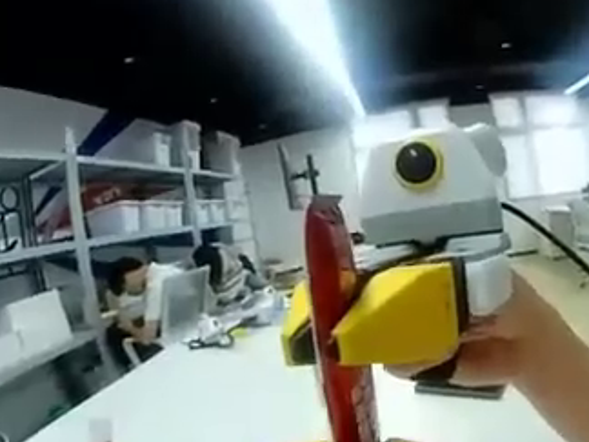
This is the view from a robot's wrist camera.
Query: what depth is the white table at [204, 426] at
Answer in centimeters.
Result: Roughly 64.8 cm.
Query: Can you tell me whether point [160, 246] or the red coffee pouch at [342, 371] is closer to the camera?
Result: Going with the red coffee pouch at [342, 371].
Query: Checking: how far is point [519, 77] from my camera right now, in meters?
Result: 3.943 m from the camera.
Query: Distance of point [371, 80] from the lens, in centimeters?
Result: 412.2 cm from the camera.
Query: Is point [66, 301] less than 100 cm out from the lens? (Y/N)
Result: N.
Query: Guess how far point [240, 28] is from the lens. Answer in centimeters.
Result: I'd say 266.1 cm.
